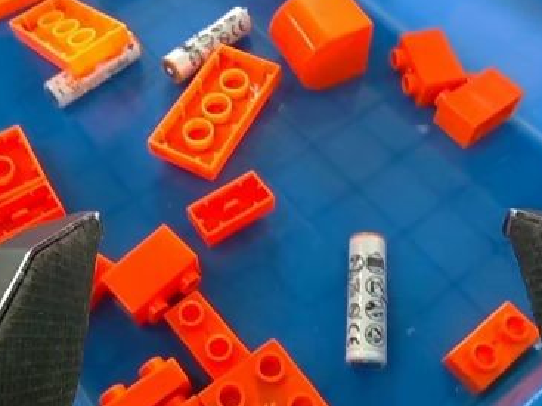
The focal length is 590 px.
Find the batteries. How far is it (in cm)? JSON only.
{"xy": [369, 297], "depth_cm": 19.2}
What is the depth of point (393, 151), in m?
0.23
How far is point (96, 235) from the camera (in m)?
0.10
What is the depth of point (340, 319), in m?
0.20
